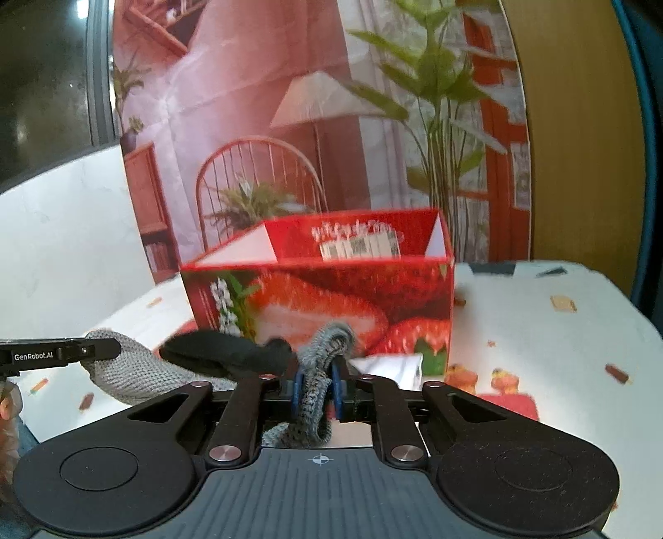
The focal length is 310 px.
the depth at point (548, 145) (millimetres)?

492 millimetres

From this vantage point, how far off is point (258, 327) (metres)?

0.357 metres

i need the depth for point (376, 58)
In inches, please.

22.3 inches

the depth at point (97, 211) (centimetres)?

106.6 centimetres

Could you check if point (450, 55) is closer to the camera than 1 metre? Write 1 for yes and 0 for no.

1

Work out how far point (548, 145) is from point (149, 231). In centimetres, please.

128.0 centimetres

